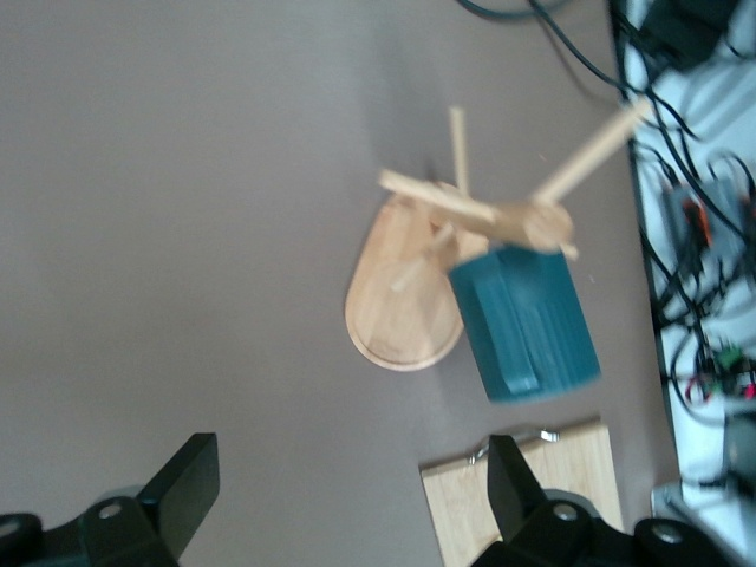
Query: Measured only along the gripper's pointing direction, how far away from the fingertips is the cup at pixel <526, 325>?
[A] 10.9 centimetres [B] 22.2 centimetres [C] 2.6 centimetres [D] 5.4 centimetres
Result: A
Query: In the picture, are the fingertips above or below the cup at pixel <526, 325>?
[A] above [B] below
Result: B
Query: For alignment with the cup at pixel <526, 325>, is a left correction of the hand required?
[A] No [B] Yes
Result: A
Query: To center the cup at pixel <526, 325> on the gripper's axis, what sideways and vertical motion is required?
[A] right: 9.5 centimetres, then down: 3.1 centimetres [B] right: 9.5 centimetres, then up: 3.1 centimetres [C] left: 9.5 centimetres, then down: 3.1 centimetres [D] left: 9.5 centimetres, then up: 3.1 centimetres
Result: B
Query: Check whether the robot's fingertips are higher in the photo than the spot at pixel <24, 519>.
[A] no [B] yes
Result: B
